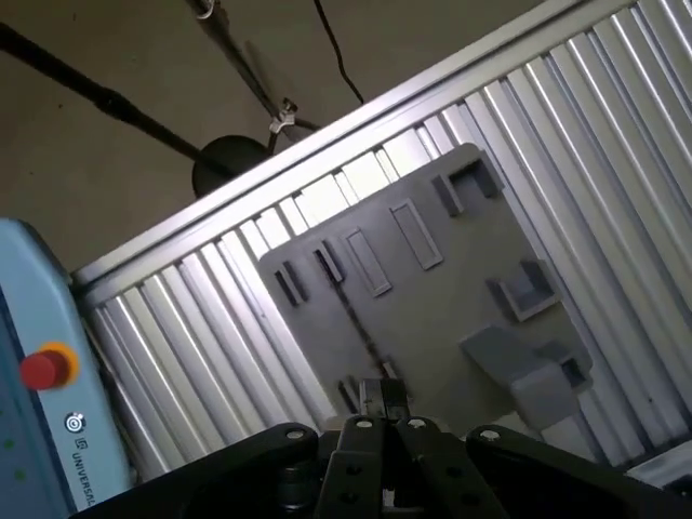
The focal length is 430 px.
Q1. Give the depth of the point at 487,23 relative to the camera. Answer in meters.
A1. About 1.112 meters.

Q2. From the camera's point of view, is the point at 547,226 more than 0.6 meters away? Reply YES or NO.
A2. NO.

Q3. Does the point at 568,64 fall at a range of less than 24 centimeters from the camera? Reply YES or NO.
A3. NO.

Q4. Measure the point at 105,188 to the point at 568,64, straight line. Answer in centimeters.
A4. About 118.6 centimeters.

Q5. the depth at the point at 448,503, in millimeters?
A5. About 78 millimeters.

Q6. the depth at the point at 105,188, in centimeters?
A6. About 117.4 centimeters.

